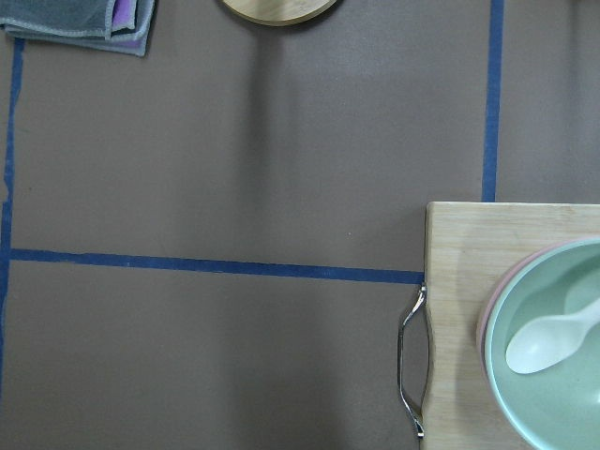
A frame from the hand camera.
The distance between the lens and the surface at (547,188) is 0.333 meters.
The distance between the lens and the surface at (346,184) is 0.349 meters.
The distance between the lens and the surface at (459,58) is 0.342 meters.
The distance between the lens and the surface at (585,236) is 0.315 meters.
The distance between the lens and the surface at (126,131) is 0.368 meters.
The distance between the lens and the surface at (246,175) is 0.357 meters.
